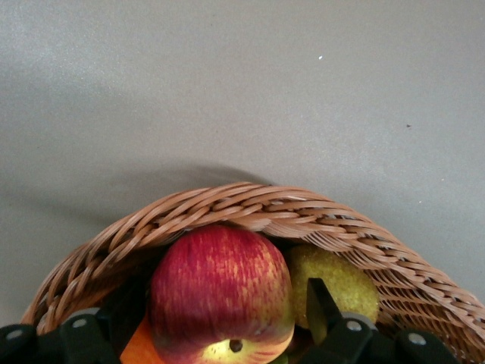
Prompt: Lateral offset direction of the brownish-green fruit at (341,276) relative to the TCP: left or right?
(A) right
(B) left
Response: (A)

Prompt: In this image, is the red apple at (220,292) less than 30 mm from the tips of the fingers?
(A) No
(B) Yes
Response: (A)

